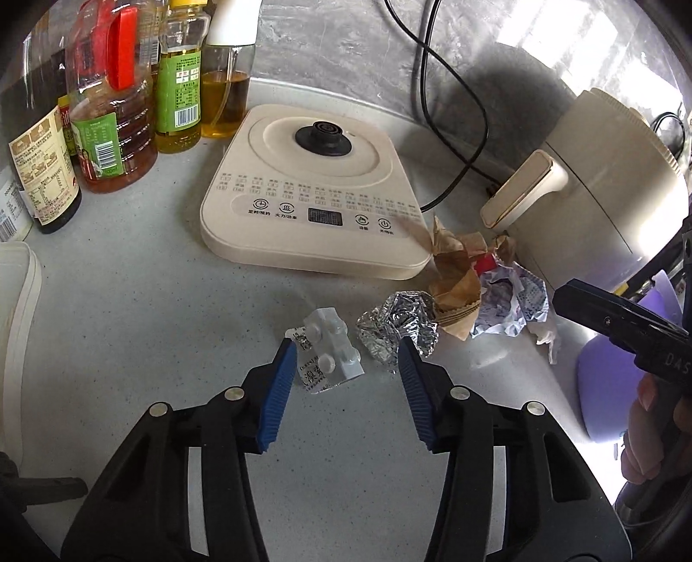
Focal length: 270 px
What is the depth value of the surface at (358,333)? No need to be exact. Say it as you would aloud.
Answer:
Seventeen centimetres.
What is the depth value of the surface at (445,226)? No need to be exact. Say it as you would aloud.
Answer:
Twenty-six centimetres.
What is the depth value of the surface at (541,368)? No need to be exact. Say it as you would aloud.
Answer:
Twenty centimetres.
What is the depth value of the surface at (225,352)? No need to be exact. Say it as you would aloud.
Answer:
Thirteen centimetres.
